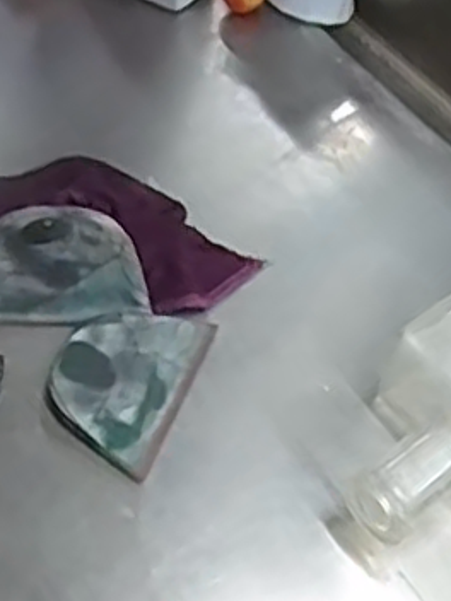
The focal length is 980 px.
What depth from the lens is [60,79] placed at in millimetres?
586

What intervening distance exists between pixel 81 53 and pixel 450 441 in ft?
1.119

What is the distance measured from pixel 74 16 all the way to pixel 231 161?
166 mm

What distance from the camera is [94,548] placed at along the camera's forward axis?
1.276 ft

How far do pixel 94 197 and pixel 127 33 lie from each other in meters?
0.173

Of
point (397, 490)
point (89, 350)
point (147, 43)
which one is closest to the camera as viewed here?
point (397, 490)

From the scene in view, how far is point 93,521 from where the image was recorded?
39.5 cm

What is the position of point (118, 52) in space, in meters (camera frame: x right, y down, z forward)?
(-0.066, -0.153, 0.598)

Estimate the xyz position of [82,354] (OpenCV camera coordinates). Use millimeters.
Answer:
(-63, 24, 433)

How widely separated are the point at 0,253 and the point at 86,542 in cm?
14.1

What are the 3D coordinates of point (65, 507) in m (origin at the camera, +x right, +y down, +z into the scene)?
(-0.065, 0.084, 0.398)

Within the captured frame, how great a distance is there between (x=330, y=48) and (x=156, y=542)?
34.2 centimetres

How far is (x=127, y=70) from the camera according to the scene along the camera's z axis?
1.932ft

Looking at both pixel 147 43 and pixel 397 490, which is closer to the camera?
pixel 397 490

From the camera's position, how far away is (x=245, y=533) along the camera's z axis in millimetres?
397

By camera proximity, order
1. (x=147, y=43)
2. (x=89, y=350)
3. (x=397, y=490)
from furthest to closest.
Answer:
1. (x=147, y=43)
2. (x=89, y=350)
3. (x=397, y=490)

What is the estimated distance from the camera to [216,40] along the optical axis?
2.011 ft

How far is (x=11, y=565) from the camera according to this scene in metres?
0.380

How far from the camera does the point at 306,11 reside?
613mm

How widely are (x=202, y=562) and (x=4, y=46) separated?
356mm

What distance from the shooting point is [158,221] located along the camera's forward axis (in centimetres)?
47.3

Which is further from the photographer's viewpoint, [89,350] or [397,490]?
[89,350]
